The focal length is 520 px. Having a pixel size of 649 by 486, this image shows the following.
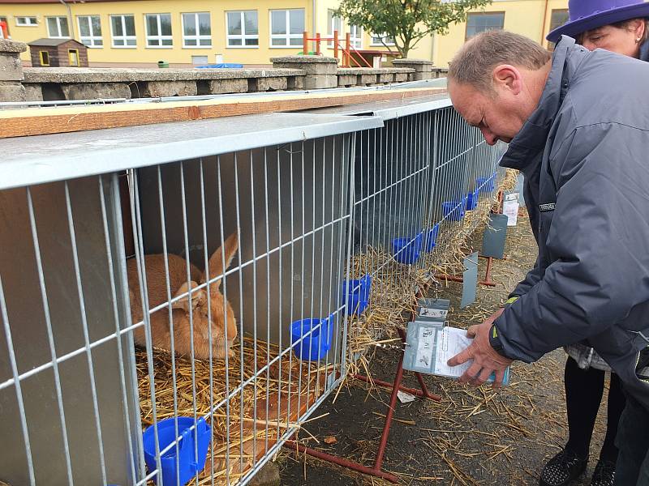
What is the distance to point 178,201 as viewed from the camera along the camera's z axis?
2.79 meters

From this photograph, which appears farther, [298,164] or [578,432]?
[578,432]

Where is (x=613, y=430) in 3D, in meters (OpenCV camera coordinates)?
(1.57, 1.02, 2.84)

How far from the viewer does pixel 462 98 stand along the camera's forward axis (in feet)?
6.71

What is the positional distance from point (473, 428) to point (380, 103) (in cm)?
224

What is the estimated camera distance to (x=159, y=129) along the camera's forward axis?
177 cm

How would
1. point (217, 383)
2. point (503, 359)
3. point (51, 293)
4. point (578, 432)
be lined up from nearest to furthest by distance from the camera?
point (51, 293) < point (503, 359) < point (217, 383) < point (578, 432)

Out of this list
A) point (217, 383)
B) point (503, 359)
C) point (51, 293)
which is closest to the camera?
point (51, 293)

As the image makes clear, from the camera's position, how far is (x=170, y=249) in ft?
10.1

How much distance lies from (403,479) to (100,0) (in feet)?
101

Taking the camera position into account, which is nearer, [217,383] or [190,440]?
[190,440]

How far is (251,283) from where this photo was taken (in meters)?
2.65

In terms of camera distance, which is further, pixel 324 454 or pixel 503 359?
pixel 324 454

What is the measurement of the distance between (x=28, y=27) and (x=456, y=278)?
110ft

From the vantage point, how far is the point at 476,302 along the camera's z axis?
17.6 feet

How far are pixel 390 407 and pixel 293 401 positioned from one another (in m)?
0.95

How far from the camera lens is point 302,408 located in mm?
2201

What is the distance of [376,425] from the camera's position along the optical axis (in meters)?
3.50

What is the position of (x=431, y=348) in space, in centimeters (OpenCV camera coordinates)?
(47, 47, 229)

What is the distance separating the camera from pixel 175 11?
26312 millimetres

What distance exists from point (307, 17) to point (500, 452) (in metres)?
24.3

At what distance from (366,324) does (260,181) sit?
3.08 ft

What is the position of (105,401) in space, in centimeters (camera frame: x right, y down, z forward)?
(-59, 43, 140)
